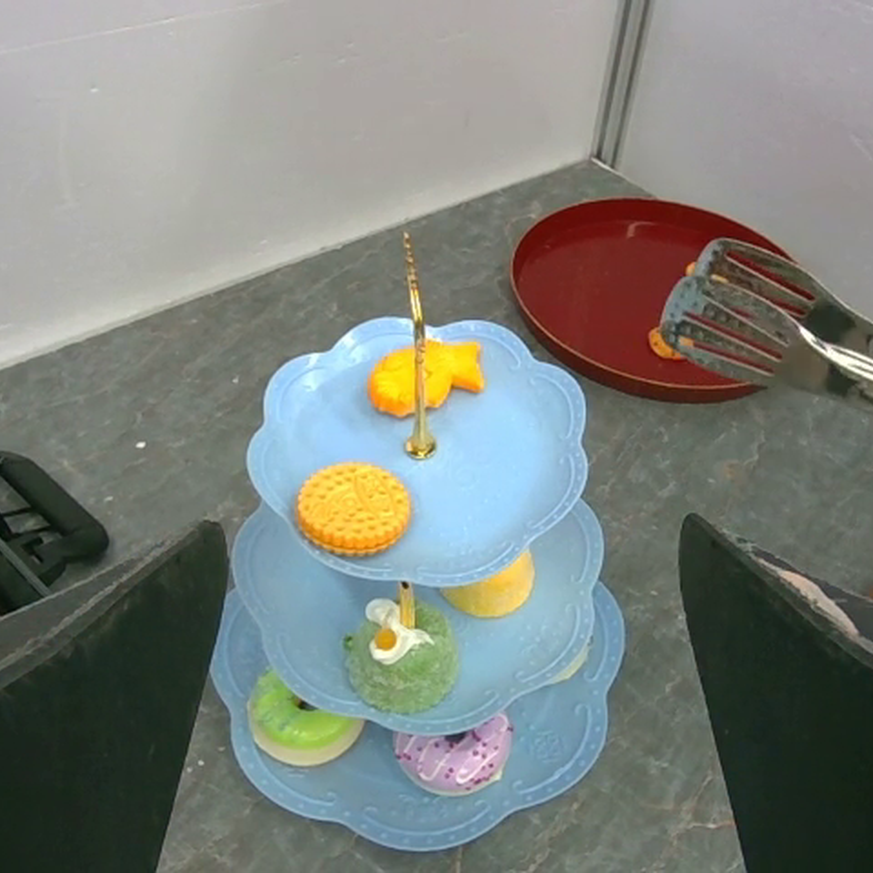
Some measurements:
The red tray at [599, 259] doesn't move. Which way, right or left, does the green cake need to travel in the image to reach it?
right
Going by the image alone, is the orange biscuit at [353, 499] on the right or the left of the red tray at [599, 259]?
left
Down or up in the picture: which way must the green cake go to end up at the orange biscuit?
up
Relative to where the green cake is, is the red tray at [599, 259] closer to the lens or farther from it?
farther
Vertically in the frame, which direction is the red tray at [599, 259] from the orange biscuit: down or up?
up
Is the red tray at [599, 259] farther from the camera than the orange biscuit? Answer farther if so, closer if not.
farther
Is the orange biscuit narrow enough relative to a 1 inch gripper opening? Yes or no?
No.
